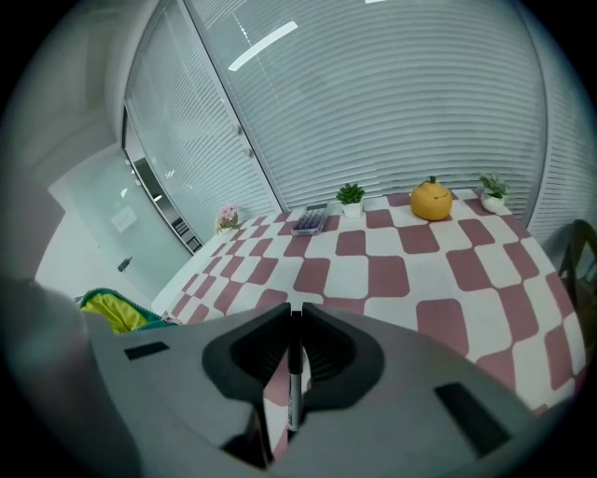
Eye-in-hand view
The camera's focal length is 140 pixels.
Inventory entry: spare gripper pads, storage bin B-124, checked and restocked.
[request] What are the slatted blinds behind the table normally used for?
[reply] Blocking light and giving privacy
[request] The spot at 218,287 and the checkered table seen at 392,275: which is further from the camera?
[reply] I think the spot at 218,287.
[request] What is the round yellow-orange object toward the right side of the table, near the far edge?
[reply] A pumpkin-like ornament
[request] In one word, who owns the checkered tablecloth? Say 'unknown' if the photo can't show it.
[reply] Unknown
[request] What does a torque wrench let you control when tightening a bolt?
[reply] The amount of torque applied
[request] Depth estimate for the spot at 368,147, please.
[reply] The depth is 34.7 centimeters.
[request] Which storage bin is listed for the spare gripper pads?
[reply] The spare gripper pads are listed in storage bin B-124.
